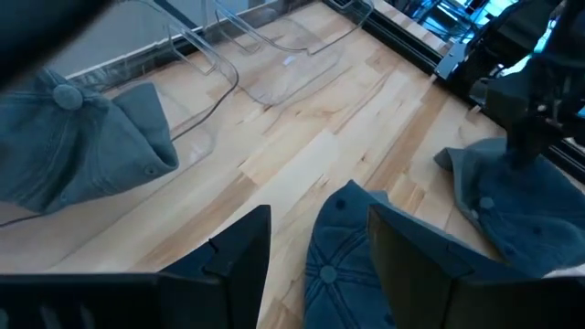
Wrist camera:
If the grey hat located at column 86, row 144 is ranked as more distant from the camera than the cap located at column 521, row 204, is that ranking wrong or correct?
Answer:
wrong
Say someone nudges the grey hat straight away from the middle of the picture. Would it slide right or left?
Answer:
left
If the camera were rotated 180 degrees about its viewing axis, would the grey hat appear to the left of the gripper?
Answer:
no
Scanning the photo bottom row first and moving up, which gets encountered earlier, the cap located at column 521, row 204 or the top button located at column 68, row 96?
Answer:
the cap
In OpenGL-style texture coordinates with v = 0 at the bottom of the image, which has the smaller v, the grey hat or the cap located at column 521, row 204?
Answer:
the cap
Someone who gets it right says the cap located at column 521, row 204 is on which side of the gripper in the camera view, right or left?
Answer:
right
